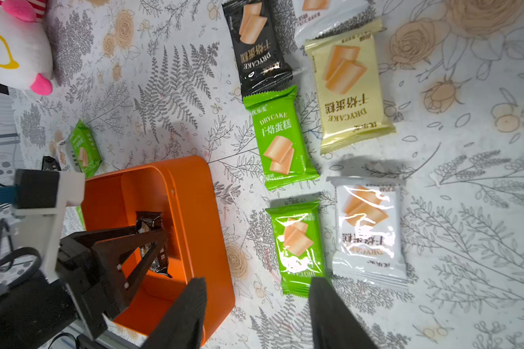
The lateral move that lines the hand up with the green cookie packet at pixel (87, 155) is 28 cm to the left.
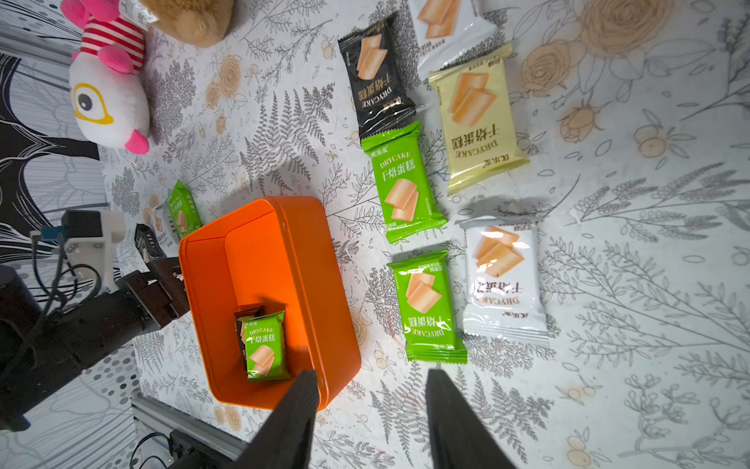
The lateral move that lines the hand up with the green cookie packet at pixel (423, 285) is 4 cm to the right.
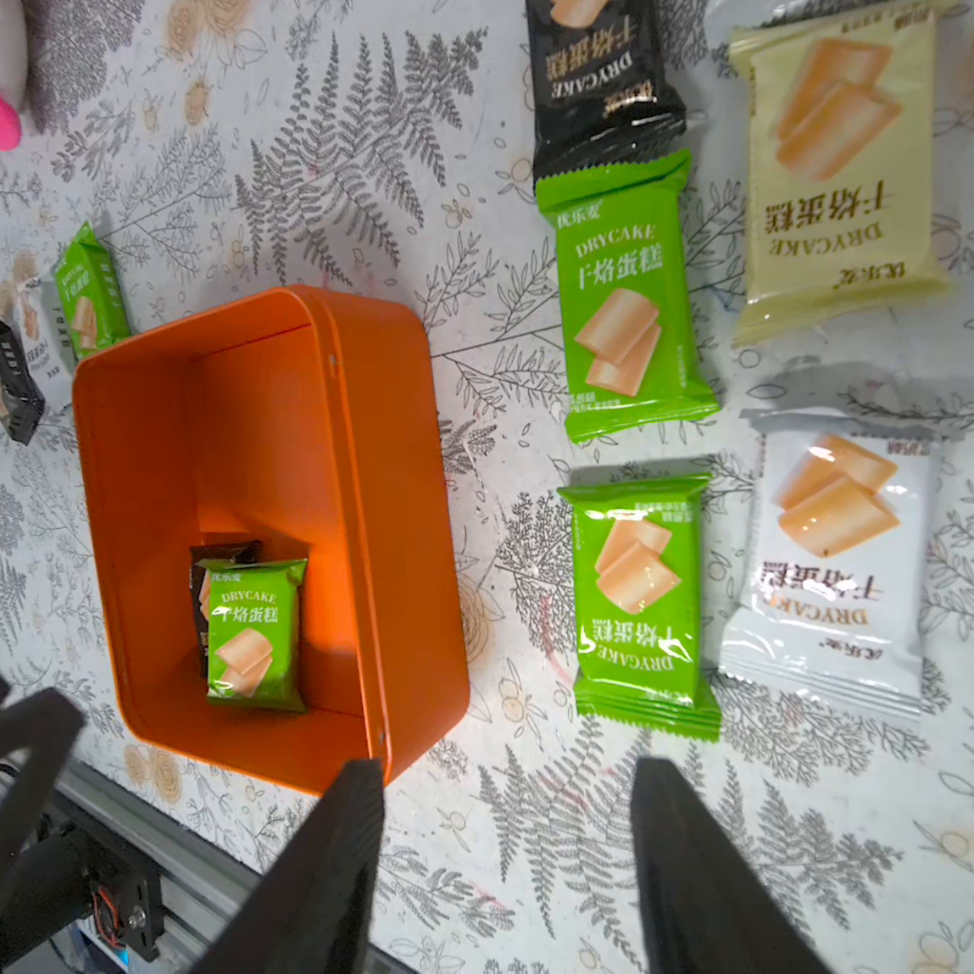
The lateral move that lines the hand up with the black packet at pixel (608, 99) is 3 cm to the right.
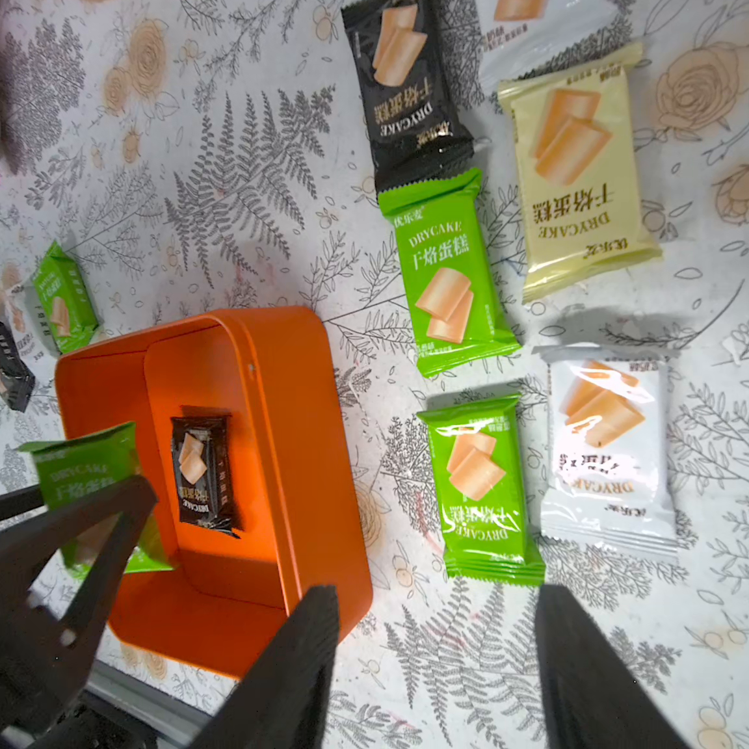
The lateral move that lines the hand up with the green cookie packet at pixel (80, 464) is 17 cm to the left.
